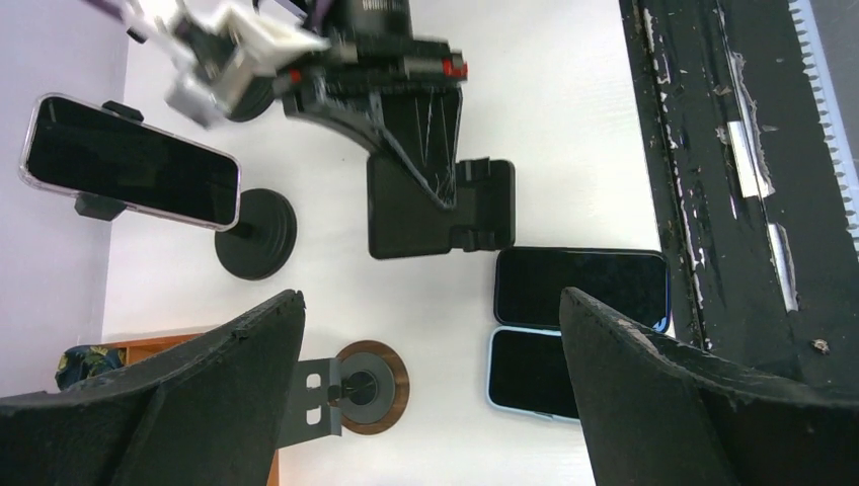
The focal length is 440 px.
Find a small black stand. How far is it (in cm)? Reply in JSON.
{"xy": [254, 247], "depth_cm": 51.5}
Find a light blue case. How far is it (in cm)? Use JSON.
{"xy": [502, 328], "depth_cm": 41.0}
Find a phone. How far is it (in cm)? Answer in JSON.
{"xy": [99, 154], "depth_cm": 32.5}
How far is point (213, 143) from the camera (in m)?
0.586
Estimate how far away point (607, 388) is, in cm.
10.7
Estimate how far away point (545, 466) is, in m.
0.387
